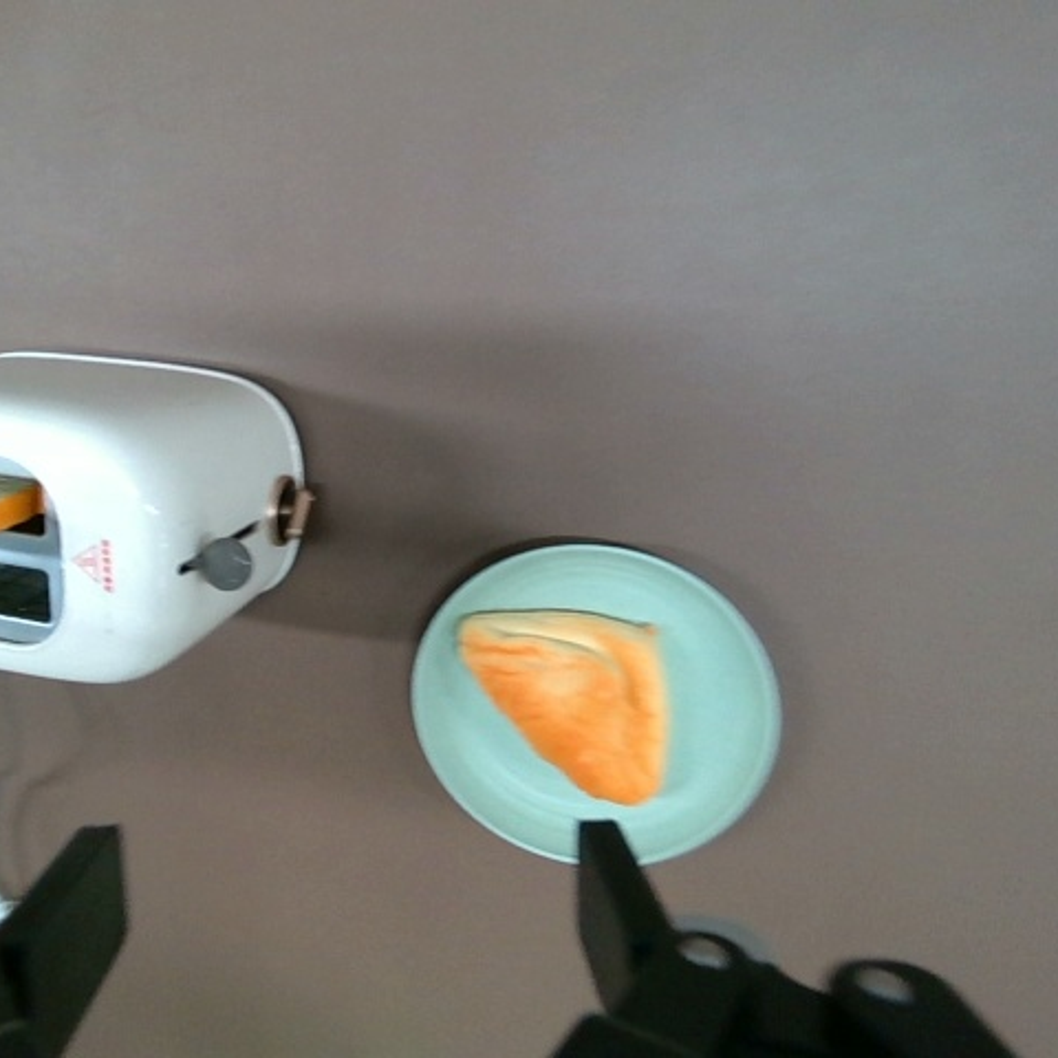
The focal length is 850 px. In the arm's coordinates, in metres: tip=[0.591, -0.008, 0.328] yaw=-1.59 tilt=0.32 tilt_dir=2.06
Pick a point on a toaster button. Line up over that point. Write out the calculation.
Toaster button: pixel (223, 565)
Spot straight below the gripper: (564, 461)
Gap right in the image ≈ -0.132 m
Gap up in the image ≈ -0.023 m
Image right, in the arm's axes = (cos(yaw), sin(yaw)) = (cos(-1.59), sin(-1.59)) = (-0.019, -1.000)
Image up, in the arm's axes = (-sin(yaw), cos(yaw)) = (1.000, -0.019)
Move = gap right × image right + gap up × image up = -0.132 × (-0.019, -1.000) + (-0.023) × (1.000, -0.019) = (-0.020, 0.132) m
Target = tip + move = (0.591, -0.008) + (-0.020, 0.132) = (0.571, 0.124) m
Length of the move = √((-0.020)² + 0.132²) = 0.134 m
Lined up already (within 0.02 m)? 0.134 ≥ 0.02, so no
